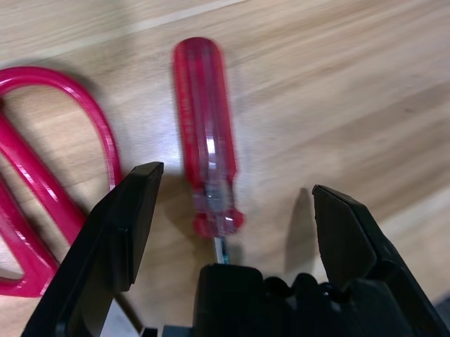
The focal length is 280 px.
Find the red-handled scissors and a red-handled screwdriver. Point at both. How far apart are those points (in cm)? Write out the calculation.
Red-handled scissors: pixel (43, 183), depth ≈ 12.1 cm
Red-handled screwdriver: pixel (206, 154), depth ≈ 11.7 cm
Difference in the image plane ≈ 7.2 cm
Depth difference = 12.1 − 11.7 = 0.4 cm
Total distance = √(difference in the image plane² + depth difference²) = √(7.2² + 0.4²) = 7.2 cm
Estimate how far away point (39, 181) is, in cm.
12.1
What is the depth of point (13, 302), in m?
0.12
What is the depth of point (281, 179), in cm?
14.1
